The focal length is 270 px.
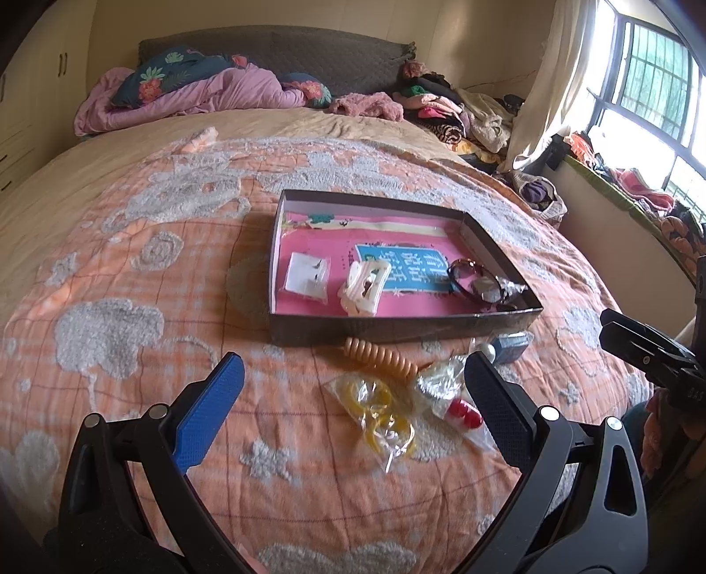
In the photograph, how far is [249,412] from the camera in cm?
17.2

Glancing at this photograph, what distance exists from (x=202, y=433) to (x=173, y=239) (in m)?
0.297

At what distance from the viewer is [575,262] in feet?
1.474

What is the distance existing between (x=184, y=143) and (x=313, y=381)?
0.680 m

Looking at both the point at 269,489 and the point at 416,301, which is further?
the point at 416,301

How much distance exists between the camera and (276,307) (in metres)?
0.243

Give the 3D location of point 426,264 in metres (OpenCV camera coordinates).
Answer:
(0.095, -0.022, 0.338)

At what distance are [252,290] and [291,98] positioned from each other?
53.97 inches

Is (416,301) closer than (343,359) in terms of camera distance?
No

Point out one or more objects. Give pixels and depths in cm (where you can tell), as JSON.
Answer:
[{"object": "white hair clip", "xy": [363, 285], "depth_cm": 25.5}, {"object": "coiled hair tie", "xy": [375, 355]}, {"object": "shallow box", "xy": [397, 329], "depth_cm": 22.7}]

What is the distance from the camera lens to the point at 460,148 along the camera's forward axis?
1.497 m

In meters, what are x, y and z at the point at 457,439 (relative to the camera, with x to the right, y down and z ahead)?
(0.087, 0.130, 0.185)

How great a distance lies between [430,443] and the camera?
0.592 feet

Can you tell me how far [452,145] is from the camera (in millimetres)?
1478

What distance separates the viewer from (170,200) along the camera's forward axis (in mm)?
357

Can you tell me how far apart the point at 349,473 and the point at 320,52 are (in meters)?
2.172

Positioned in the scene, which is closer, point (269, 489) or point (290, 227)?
point (269, 489)

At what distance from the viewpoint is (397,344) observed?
0.242 m
